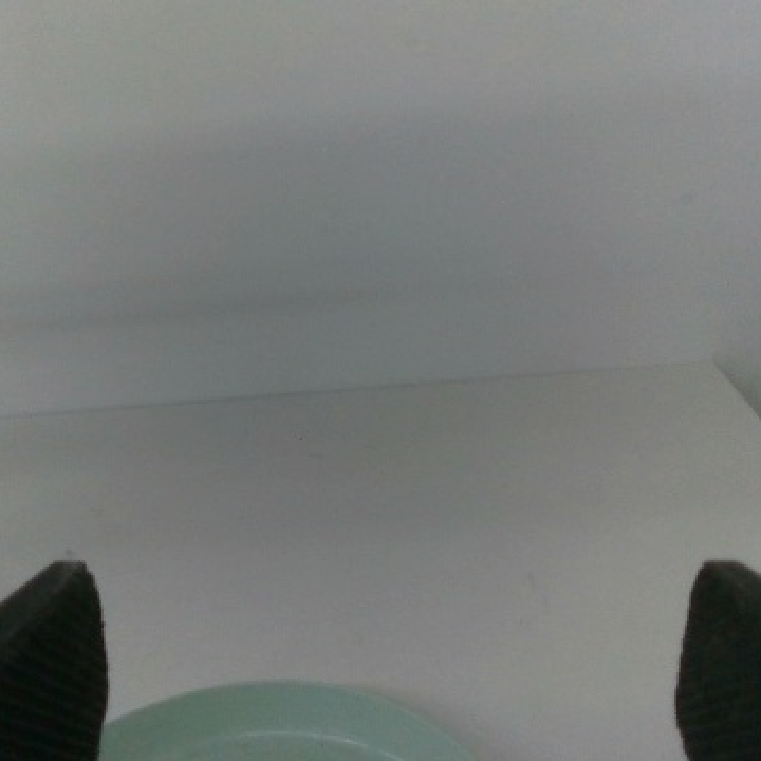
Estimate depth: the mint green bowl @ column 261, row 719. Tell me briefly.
Somewhere near 35.7 centimeters.
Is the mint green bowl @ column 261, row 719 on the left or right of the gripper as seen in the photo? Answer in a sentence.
Pretty sure it's left.
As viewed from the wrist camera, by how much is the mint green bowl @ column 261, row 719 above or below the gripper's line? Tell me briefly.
Should be 16.8 centimeters down.
